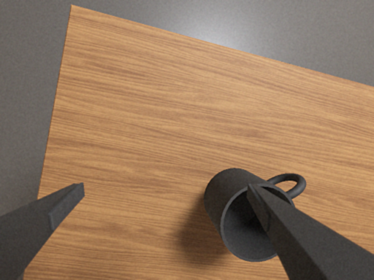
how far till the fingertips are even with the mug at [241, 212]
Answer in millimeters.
The mug at [241, 212] is 161 millimeters ahead.
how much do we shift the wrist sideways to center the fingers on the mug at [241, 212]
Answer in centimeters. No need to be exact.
Estimate: 9 centimeters right.
